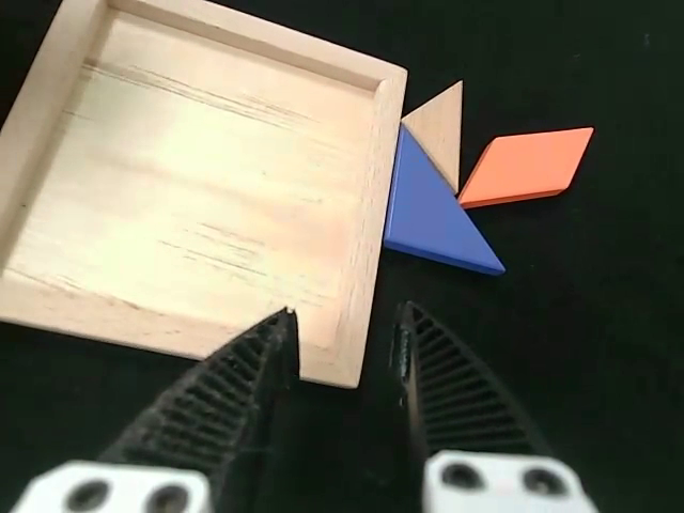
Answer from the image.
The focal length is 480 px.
- For this image, is the blue triangle at (433, 214) less than 10 centimeters away from the camera?
- nope
- Where along the depth axis is the tan triangle at (440, 128), counting from the camera? Use cm.
- The tan triangle at (440, 128) has a depth from the camera of 18.8 centimeters.
- Which has the larger depth value, point (544, 179) or point (281, 421)?
- Of point (544, 179) and point (281, 421), the one farther from the camera is point (544, 179).
- how far away is the orange parallelogram at (526, 165) from the camera in this shot
Use cm.
- In camera coordinates, the orange parallelogram at (526, 165) has a depth of 18.9 centimeters.
- At what distance from the camera does point (215, 278) appear? Use cm.
- Point (215, 278) sits 15.6 centimeters from the camera.
- Depth to point (457, 490), please. Use cm.
- From the lens, point (457, 490) is about 7.7 centimeters away.
- Between the blue triangle at (433, 214) and the orange parallelogram at (526, 165), what's the distance? Use cm.
- Straight-line distance, the blue triangle at (433, 214) to the orange parallelogram at (526, 165): 4.5 centimeters.
- What depth does the camera see point (570, 189) at? Use cm.
- Point (570, 189) appears at a camera distance of 19.7 centimeters.
